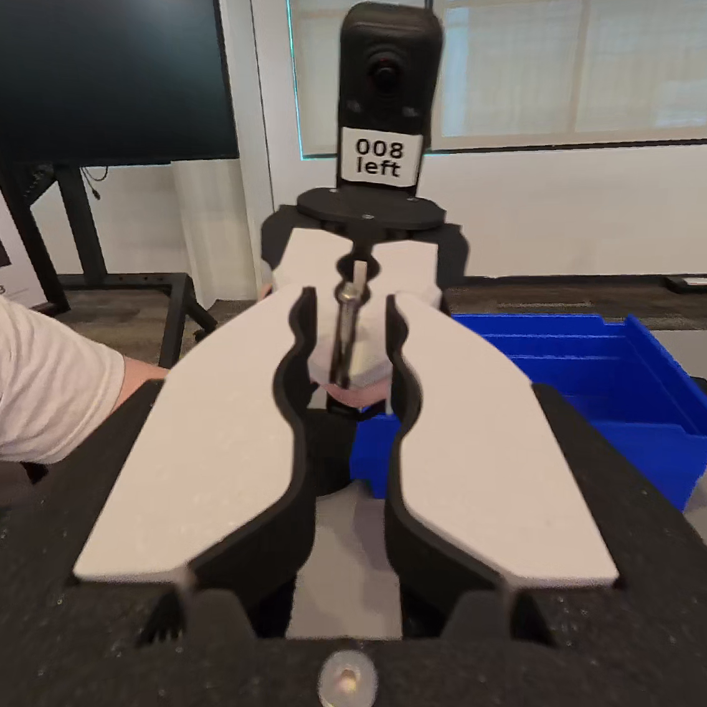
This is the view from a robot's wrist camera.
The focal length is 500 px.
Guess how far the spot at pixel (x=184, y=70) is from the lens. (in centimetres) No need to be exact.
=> 146 cm
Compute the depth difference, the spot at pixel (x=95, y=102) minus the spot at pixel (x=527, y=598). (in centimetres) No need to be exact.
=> 145 cm
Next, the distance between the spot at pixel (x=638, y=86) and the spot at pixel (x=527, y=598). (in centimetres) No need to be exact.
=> 318 cm
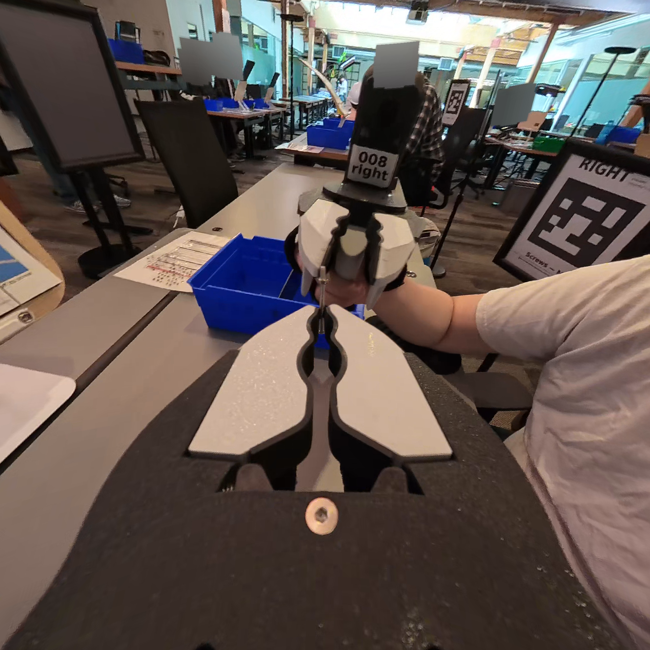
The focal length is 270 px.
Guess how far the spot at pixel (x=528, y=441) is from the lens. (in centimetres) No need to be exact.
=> 39 cm
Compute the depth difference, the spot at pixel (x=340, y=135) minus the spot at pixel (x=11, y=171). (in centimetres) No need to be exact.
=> 100 cm
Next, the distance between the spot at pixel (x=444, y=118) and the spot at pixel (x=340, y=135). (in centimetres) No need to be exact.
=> 123 cm
